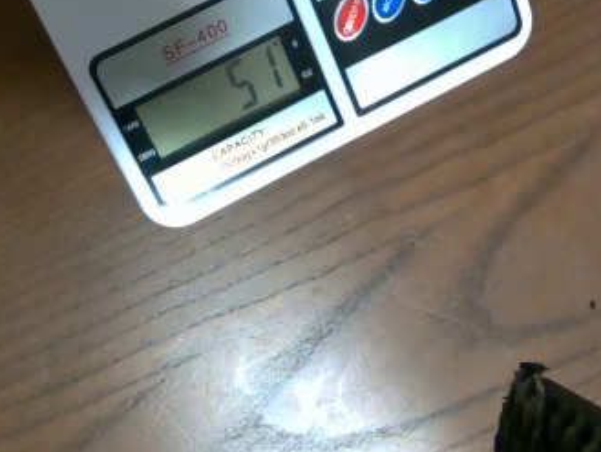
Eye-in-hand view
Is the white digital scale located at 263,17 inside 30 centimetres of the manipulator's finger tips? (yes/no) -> yes
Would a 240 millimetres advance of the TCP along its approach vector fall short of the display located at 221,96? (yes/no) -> no
